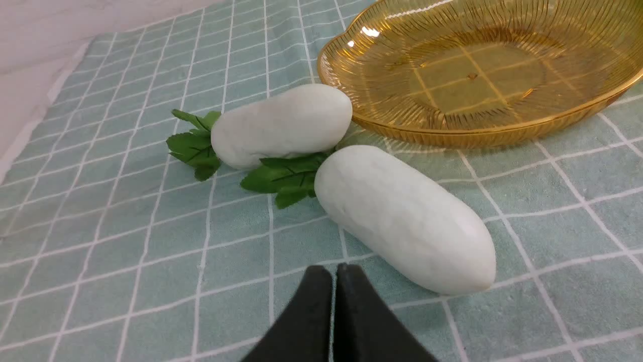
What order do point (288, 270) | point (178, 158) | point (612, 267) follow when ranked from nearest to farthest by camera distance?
point (612, 267) < point (288, 270) < point (178, 158)

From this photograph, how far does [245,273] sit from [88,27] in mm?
594

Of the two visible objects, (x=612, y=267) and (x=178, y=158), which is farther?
(x=178, y=158)

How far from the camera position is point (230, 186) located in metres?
0.360

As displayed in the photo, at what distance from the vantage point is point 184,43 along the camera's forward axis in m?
0.595

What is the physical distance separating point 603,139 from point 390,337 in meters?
0.282

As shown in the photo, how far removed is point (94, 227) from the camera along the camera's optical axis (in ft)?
1.209

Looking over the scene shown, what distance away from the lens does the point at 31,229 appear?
0.389 m

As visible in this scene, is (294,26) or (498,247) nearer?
(498,247)

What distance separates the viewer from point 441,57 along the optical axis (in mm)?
412

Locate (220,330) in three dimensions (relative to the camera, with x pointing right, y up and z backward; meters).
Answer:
(-0.060, -0.083, -0.265)

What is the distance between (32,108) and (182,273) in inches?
16.23

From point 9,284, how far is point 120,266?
0.095 metres

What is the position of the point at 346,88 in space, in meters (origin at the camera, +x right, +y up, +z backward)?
(0.020, 0.085, -0.395)

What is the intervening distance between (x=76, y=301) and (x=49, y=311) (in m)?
0.020

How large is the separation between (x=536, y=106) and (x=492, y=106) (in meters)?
0.030

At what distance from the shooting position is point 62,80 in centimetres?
61.3

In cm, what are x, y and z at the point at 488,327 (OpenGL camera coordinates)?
(8.2, -7.0, -22.7)

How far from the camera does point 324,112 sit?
0.965ft

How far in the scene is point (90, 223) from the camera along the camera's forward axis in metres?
0.372

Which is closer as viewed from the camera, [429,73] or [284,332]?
[284,332]

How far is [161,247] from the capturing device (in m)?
0.329

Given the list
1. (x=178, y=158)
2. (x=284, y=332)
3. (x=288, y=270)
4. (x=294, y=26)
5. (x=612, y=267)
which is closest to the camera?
(x=284, y=332)
